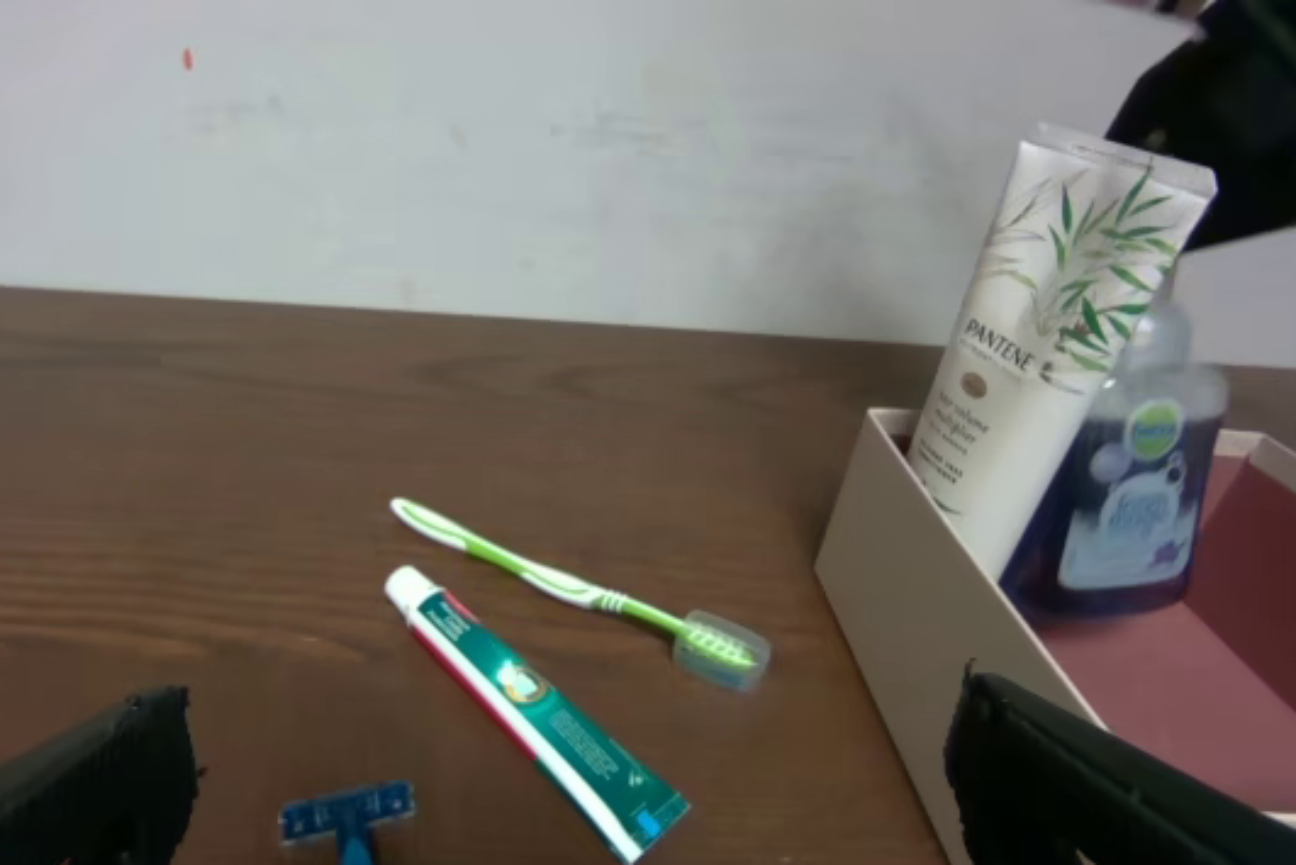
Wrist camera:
Question: If the tube at 1104,203 were packed so it is in the same image column as the toothbrush at 732,666, would that mean pushing it left?
Answer: yes

Question: If arms enter from the left and right edges of the photo and the nearer arm always does the grasp, should the left arm take the bottle at 1104,551?
Answer: no

Question: To put a marker next to the tube at 1104,203 on the side nearest the toothbrush at 732,666, should it go on the left or right of the tube at 1104,203 in the photo?
Answer: left

